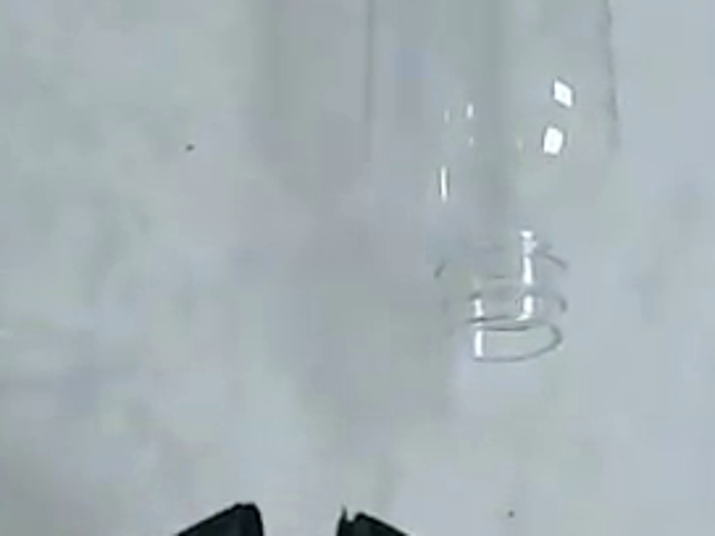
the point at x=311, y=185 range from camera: 8.6 inches
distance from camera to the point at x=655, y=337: 9.0 inches
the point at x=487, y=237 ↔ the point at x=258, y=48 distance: 2.2 inches
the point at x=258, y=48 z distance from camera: 8.9 inches
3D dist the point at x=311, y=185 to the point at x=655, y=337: 2.9 inches
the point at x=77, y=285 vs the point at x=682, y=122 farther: The point at x=682, y=122
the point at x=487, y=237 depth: 8.9 inches
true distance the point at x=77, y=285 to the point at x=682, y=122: 5.2 inches
